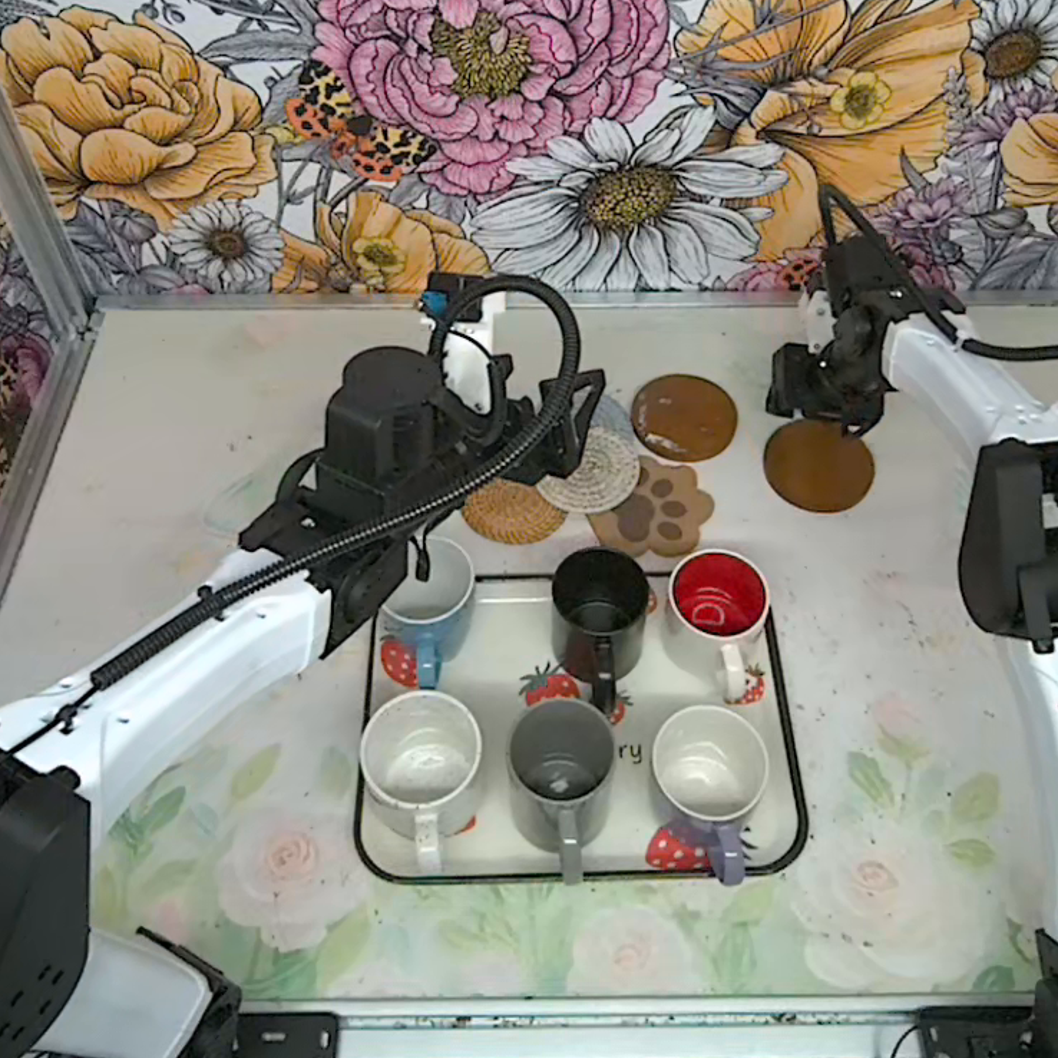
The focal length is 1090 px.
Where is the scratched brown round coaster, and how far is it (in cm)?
(683, 417), 114.0 cm
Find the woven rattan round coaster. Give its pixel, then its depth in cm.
(508, 511), 105.8 cm
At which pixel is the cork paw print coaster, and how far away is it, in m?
(665, 511), 1.059 m
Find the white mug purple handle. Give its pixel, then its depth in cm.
(708, 764), 88.9 cm
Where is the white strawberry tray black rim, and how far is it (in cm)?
(509, 763), 78.6 cm
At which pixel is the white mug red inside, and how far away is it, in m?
(716, 601), 0.965 m
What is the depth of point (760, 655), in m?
0.947
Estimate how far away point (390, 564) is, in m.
0.638
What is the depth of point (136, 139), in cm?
112.2
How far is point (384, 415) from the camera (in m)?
0.611
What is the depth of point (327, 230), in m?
1.219
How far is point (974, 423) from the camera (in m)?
0.748
